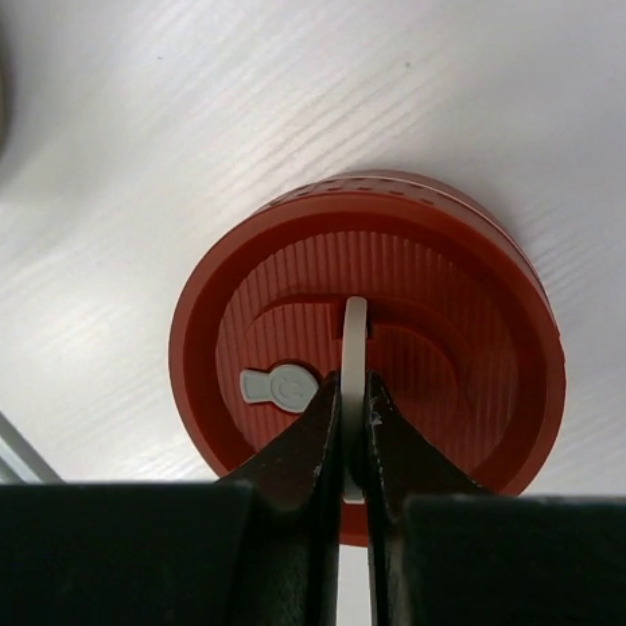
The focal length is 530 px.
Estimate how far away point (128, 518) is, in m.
0.033
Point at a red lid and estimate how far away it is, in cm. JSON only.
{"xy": [465, 349], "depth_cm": 14.2}
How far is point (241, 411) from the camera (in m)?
0.160
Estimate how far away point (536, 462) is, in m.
0.147
